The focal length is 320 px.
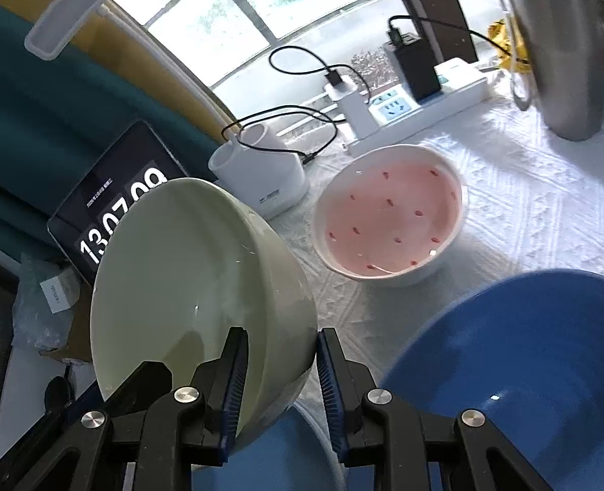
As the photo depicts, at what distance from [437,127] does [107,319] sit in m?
0.337

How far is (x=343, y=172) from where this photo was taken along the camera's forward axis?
258 millimetres

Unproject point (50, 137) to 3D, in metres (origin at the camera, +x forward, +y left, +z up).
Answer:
(0.333, 0.368, 0.165)

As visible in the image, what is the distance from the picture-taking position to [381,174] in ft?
0.846

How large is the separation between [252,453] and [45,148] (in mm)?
482

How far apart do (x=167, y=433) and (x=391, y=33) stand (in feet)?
1.112

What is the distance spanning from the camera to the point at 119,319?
0.469 feet

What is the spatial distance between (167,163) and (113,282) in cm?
27.4

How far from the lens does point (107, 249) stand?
0.452 ft

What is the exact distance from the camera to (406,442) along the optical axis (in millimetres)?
60

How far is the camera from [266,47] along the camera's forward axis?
1593mm

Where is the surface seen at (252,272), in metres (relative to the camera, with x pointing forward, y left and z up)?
(0.152, 0.024, -0.013)

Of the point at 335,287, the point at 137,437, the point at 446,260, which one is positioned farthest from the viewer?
the point at 335,287

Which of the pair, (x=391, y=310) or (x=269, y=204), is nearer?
(x=391, y=310)

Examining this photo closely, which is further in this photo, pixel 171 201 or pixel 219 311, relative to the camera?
pixel 219 311

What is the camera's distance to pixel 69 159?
0.366m

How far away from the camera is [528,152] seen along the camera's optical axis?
22.6cm

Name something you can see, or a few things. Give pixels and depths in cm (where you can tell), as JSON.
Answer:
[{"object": "steel flask", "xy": [560, 37]}, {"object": "pink speckled bowl", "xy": [392, 221], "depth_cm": 26.6}, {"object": "power strip", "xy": [428, 103], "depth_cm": 29.1}, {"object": "dark blue bowl", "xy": [540, 379]}]
